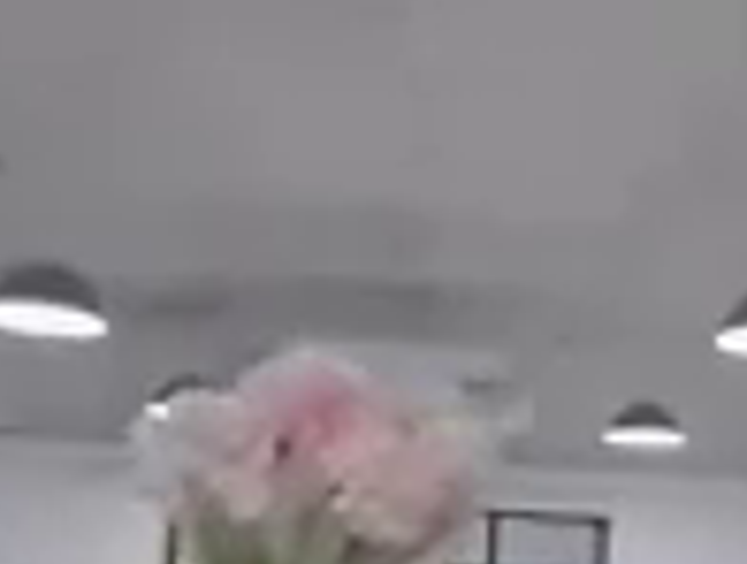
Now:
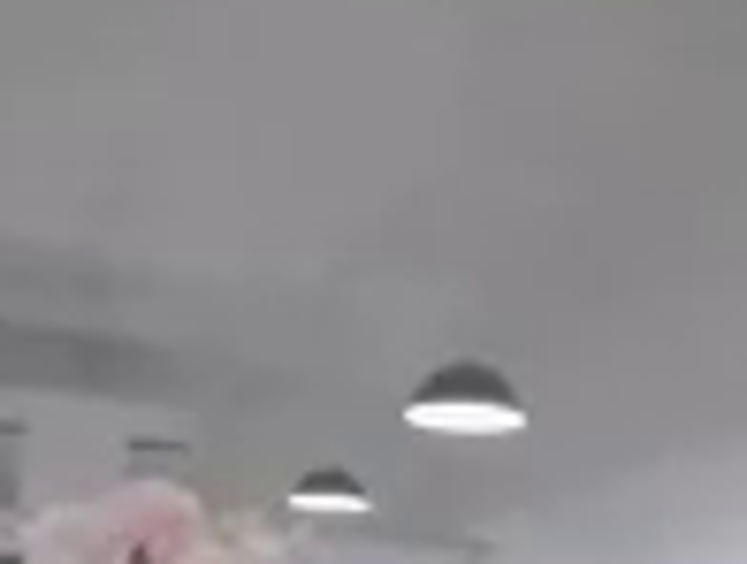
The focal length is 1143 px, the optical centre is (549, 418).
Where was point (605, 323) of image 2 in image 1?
out of view
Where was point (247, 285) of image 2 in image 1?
[549, 219]
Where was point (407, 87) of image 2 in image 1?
out of view
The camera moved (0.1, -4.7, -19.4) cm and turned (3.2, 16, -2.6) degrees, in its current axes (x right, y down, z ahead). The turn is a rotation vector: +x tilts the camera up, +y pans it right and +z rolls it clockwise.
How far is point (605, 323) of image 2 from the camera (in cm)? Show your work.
Same point in image 1: out of view, so can't triangulate
Depth by eye ≈ 624.4 cm
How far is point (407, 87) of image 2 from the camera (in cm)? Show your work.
Same point in image 1: out of view, so can't triangulate
Depth by eye ≈ 447.5 cm
